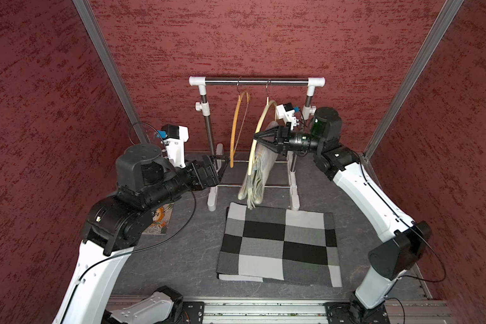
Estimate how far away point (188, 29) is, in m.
0.796
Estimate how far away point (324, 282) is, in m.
0.813
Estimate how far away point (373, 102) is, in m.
1.033
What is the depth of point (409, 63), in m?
0.899
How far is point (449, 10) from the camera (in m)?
0.740
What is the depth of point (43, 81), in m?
0.619
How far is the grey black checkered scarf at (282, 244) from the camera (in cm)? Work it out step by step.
Real span ≈ 29.7 cm
Opposite edges: (279, 281), (285, 208)
Apparent span = √((285 - 279)² + (281 - 208)²) = 73 px
Focal length ≈ 230 px
Depth = focal length × real span / apparent span = 230 × 29.7 / 73 = 93.6 cm
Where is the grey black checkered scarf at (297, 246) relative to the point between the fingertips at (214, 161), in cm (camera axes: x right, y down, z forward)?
27.6, 31.9, 33.8
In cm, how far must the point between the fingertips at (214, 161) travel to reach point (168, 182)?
15.0
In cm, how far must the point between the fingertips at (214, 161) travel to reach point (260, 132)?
17.5
